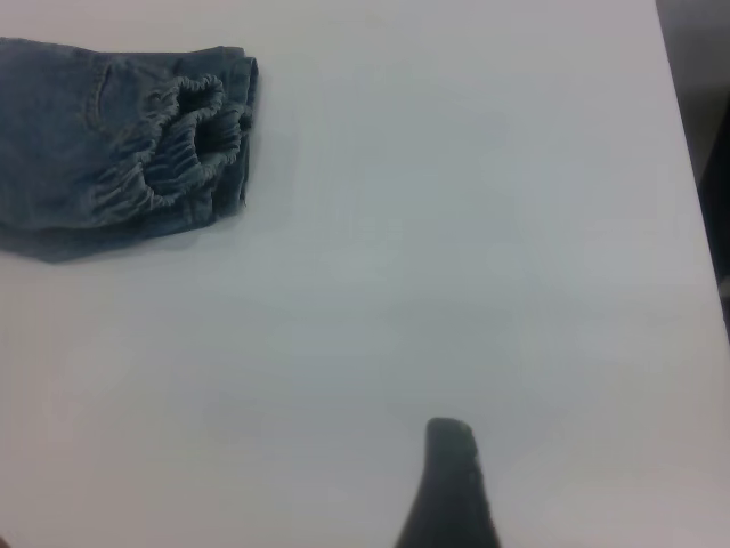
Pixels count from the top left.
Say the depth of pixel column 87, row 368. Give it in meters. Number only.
0.481
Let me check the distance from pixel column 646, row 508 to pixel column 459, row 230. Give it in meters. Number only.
0.223
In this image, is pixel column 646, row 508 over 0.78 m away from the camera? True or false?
False
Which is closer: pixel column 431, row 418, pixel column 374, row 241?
pixel column 431, row 418
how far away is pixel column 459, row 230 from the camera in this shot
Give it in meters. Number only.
0.518
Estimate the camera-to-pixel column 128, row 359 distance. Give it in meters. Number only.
0.483
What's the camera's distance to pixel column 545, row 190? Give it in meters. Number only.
0.530
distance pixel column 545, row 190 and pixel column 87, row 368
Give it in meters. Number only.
0.357
